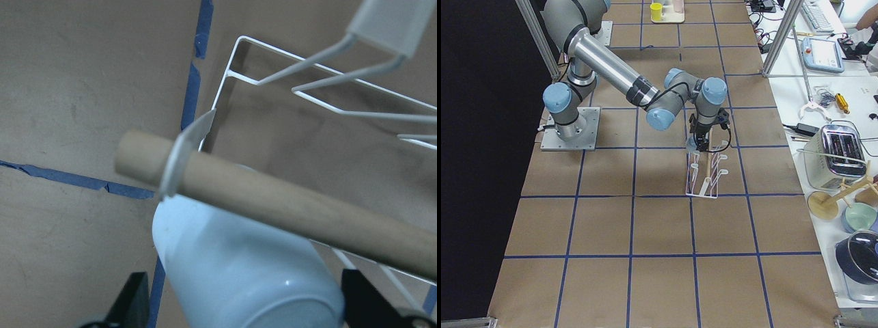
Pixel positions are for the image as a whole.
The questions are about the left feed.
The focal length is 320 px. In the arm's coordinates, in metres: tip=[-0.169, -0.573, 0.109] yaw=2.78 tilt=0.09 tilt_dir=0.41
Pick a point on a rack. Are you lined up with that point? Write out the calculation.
Rack: at (301, 62)
Where the gripper would land: (242, 213)
Gap right in the image ≈ 0.045 m
Gap up in the image ≈ 0.121 m
Image right, in the arm's axes = (cos(yaw), sin(yaw)) = (cos(2.78), sin(2.78)) = (-0.935, 0.354)
Image up, in the arm's axes = (-sin(yaw), cos(yaw)) = (-0.354, -0.935)
Move = gap right × image right + gap up × image up = 0.045 × (-0.935, 0.354) + 0.121 × (-0.354, -0.935) = (-0.085, -0.097) m
New position = tip + move = (-0.169, -0.573) + (-0.085, -0.097) = (-0.254, -0.670) m
Distance to move = √((-0.085)² + (-0.097)²) = 0.129 m
Lined up (within 0.02 m)? 0.129 ≥ 0.02, so no
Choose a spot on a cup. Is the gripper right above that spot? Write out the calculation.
Cup: at (239, 273)
Where the gripper would land: (242, 213)
Gap right in the image ≈ -0.002 m
Gap up in the image ≈ 0.025 m (as if seen from straight overhead; perspective puts the point's pixel below the landing spot)
Image right, in the arm's axes = (cos(yaw), sin(yaw)) = (cos(2.78), sin(2.78)) = (-0.935, 0.354)
Image up, in the arm's axes = (-sin(yaw), cos(yaw)) = (-0.354, -0.935)
Move = gap right × image right + gap up × image up = -0.002 × (-0.935, 0.354) + 0.025 × (-0.354, -0.935) = (-0.007, -0.024) m
New position = tip + move = (-0.169, -0.573) + (-0.007, -0.024) = (-0.176, -0.597) m
Distance to move = √((-0.007)² + (-0.024)²) = 0.025 m
Lined up (within 0.02 m)? 0.025 ≥ 0.02, so no
